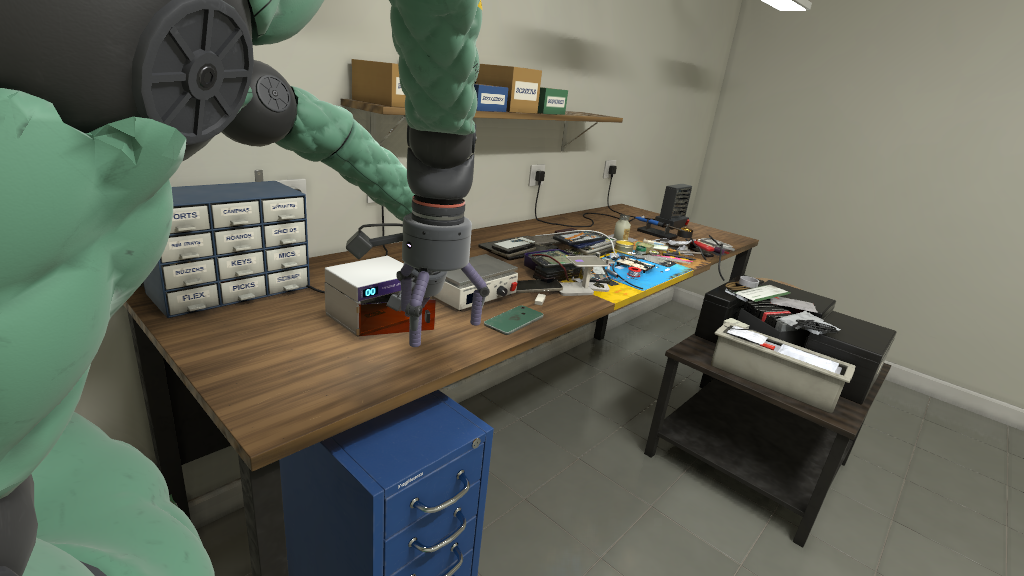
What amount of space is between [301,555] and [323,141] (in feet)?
3.129

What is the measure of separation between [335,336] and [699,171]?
2747mm

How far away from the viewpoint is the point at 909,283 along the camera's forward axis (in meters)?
2.606

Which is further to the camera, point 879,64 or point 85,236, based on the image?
point 879,64

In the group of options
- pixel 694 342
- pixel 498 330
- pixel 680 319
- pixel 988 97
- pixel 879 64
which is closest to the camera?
pixel 498 330

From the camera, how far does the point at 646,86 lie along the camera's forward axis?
2435 millimetres

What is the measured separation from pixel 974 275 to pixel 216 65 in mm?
3215

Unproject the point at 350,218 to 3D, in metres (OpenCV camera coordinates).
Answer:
(-0.474, -0.204, 1.511)

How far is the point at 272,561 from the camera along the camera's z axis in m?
0.845

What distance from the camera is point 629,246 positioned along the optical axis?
179.2 centimetres

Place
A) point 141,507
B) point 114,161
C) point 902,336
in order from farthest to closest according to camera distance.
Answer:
point 902,336 → point 141,507 → point 114,161

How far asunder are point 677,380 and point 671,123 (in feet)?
4.401

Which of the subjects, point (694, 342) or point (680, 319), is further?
point (680, 319)

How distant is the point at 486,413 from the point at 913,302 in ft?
7.357

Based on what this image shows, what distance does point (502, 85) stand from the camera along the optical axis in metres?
1.588

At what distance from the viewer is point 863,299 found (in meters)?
2.757

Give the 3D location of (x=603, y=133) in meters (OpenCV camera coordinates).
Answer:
(0.410, -0.692, 2.305)

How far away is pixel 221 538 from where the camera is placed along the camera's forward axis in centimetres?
144.4

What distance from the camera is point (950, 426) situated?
2.387m

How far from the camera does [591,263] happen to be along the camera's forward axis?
1387 mm

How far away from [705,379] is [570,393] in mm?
671

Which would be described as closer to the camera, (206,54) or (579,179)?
(206,54)

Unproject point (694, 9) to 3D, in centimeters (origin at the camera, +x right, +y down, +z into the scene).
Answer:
(89.4, -136.4, 252.2)
